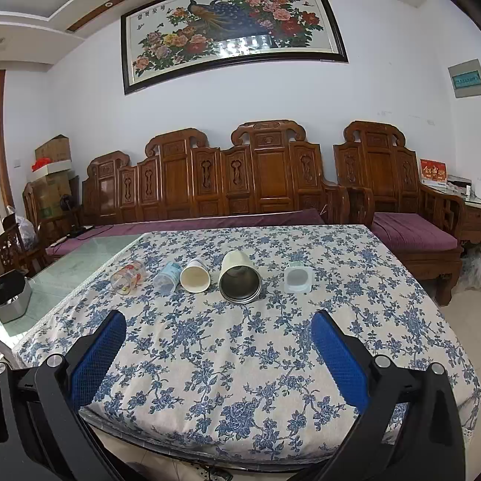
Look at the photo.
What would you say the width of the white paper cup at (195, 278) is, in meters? 0.075 m
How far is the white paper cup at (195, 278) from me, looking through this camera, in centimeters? 54.2 cm
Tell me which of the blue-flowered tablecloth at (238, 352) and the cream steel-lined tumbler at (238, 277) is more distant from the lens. The cream steel-lined tumbler
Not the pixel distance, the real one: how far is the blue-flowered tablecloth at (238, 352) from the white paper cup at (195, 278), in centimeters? 22.9 cm
